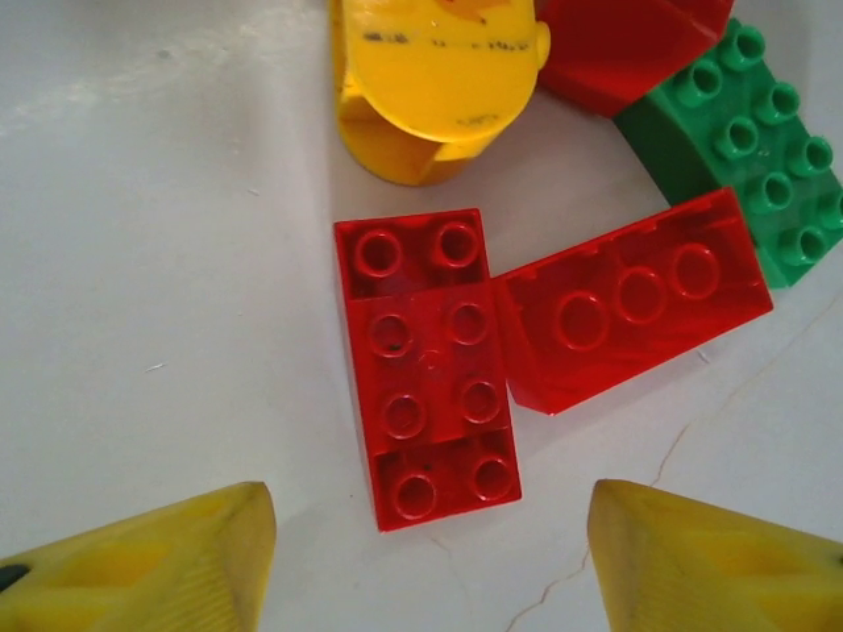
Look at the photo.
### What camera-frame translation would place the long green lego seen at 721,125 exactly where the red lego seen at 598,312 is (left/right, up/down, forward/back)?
3.4 cm left, 4.6 cm down, 1.1 cm back

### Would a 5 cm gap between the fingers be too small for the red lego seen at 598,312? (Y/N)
N

